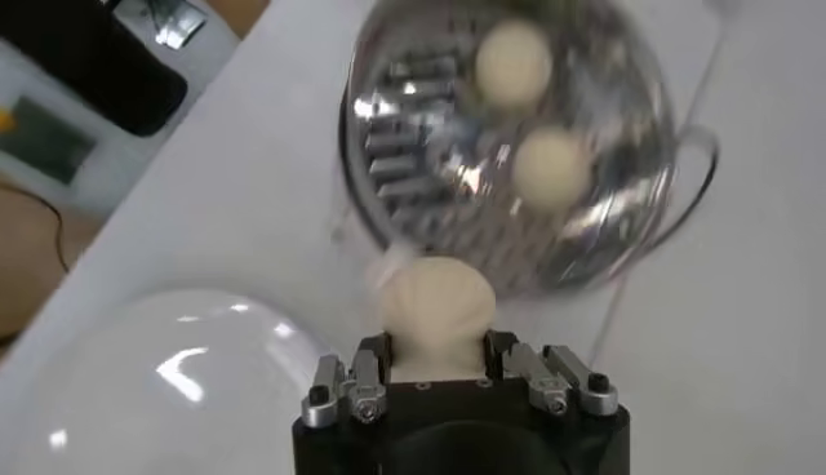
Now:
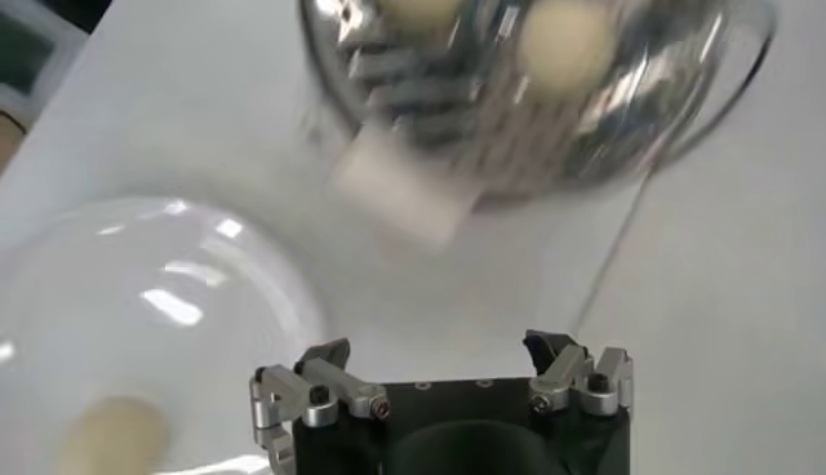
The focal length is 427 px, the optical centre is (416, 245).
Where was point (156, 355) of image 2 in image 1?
[192, 438]
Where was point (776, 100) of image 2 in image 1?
[732, 191]
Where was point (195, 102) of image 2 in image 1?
[238, 209]
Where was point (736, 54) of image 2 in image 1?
[693, 155]
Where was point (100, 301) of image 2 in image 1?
[146, 387]
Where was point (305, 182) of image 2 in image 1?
[330, 275]
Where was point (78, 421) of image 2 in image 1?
out of view
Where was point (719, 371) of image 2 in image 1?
[715, 440]
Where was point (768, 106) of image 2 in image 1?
[726, 196]
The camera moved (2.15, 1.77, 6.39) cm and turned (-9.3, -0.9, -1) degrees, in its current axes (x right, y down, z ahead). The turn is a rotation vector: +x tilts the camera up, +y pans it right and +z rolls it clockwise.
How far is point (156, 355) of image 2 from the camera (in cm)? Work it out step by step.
Same point in image 1: (192, 438)
Lens distortion: small
Without the rotation = (192, 438) rotated by (9.3, 0.9, 1) degrees = (210, 355)
Parallax in x = 210 − 156 = 54 px
Pixels from centre = 210 − 416 = -206 px
Depth = (focal length × move right − pixels from centre × move ahead) / parallax = (427 × 2.15 − (-206) × 6.39) / 54 = (918.05 − (-1316.34)) / 54 = 2234.39 / 54 = 41.4 cm
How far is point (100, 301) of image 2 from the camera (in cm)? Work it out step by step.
Same point in image 1: (146, 387)
Lens distortion: small
Without the rotation = (146, 387) rotated by (9.3, 0.9, 1) degrees = (164, 308)
Parallax in x = 164 − 100 = 64 px
Pixels from centre = 164 − 416 = -252 px
Depth = (focal length × move right − pixels from centre × move ahead) / parallax = (427 × 2.15 − (-252) × 6.39) / 64 = (918.05 − (-1610.28)) / 64 = 2528.33 / 64 = 39.5 cm
